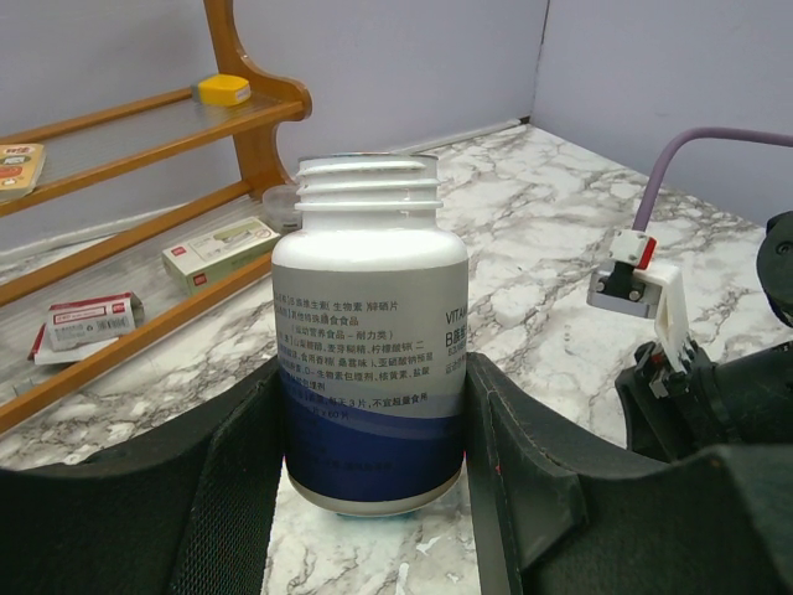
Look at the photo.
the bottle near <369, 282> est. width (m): 0.046
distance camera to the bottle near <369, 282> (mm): 104
